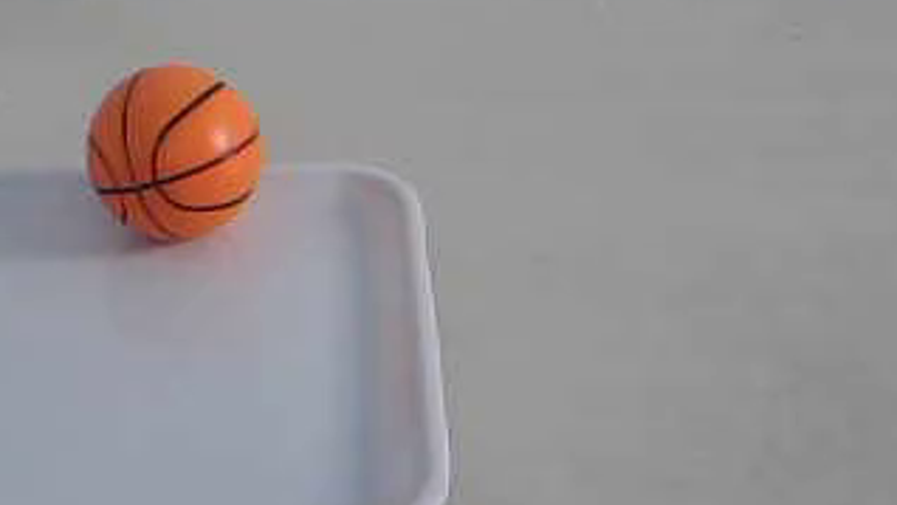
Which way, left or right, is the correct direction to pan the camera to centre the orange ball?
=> Left.
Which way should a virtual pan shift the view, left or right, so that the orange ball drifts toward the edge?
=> Right.
